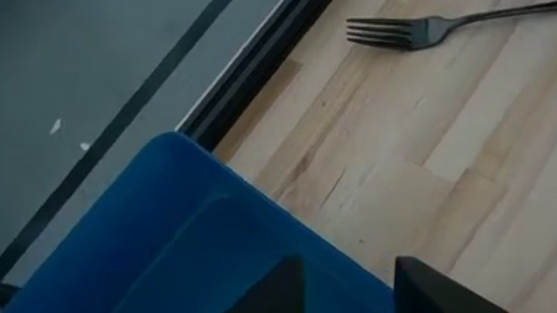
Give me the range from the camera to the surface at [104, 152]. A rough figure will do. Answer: ~155 cm
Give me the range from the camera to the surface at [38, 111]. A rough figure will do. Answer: ~175 cm
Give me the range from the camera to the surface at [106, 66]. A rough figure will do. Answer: ~173 cm
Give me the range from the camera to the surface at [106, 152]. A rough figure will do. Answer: ~154 cm
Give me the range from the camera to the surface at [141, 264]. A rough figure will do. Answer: ~31 cm
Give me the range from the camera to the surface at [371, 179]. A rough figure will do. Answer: ~29 cm
